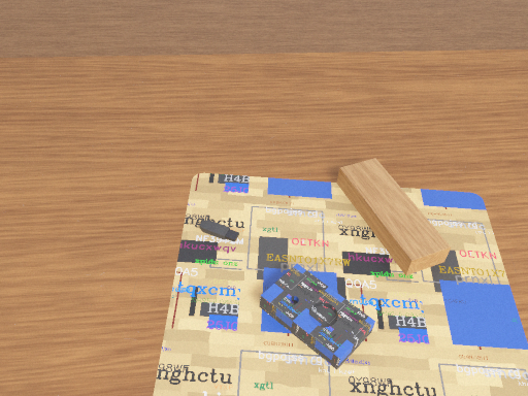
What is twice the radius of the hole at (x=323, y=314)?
29 mm
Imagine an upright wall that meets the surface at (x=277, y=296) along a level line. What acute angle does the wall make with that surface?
90°
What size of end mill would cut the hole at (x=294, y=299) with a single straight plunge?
9 mm
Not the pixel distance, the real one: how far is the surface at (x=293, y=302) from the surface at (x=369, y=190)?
182 mm
